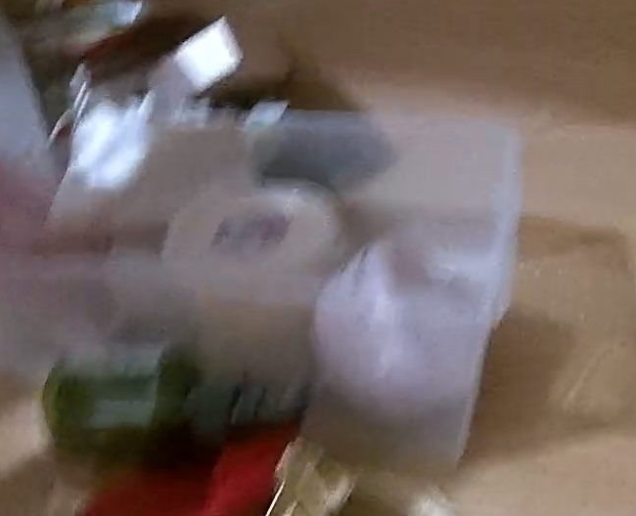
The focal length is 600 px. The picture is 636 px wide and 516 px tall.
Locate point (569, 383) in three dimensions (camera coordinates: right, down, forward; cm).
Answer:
(10.7, 4.9, 23.7)

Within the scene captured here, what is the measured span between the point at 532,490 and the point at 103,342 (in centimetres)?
17.3

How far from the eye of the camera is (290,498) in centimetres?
16.0

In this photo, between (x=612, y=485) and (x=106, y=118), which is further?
(x=106, y=118)

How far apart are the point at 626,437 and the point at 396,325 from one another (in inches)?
4.42

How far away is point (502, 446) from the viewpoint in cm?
21.1

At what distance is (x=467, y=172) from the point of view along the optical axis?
305mm

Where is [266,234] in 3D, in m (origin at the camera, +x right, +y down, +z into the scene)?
(-0.019, -0.009, 0.230)

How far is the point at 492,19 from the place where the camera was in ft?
1.20

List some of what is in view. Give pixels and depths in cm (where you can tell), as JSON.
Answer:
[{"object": "bin", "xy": [412, 229]}, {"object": "dark green bottle", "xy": [118, 400], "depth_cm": 18.9}]

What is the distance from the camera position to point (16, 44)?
1.081 feet

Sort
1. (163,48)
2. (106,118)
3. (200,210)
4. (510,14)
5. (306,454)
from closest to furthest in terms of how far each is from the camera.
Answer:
(306,454)
(200,210)
(106,118)
(510,14)
(163,48)

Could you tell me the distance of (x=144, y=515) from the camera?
0.521 ft

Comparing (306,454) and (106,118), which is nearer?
(306,454)

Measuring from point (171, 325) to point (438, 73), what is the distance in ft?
0.91

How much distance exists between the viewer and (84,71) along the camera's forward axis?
13.93 inches

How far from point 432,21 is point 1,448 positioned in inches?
14.02

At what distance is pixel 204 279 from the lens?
7.49 inches
